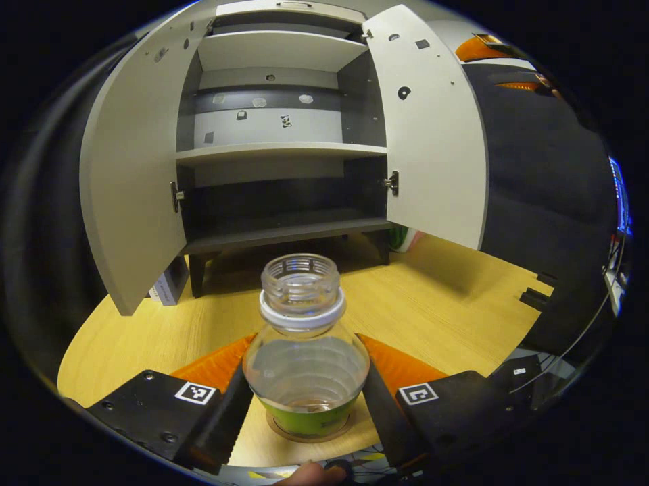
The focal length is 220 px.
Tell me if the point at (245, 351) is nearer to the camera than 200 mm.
yes

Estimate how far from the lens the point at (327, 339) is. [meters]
~0.095 m

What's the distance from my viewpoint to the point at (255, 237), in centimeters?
~40.1 cm

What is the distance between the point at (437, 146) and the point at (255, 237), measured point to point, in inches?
~15.4 in

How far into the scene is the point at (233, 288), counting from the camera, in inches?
~16.6 in

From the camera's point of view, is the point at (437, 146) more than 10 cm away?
yes

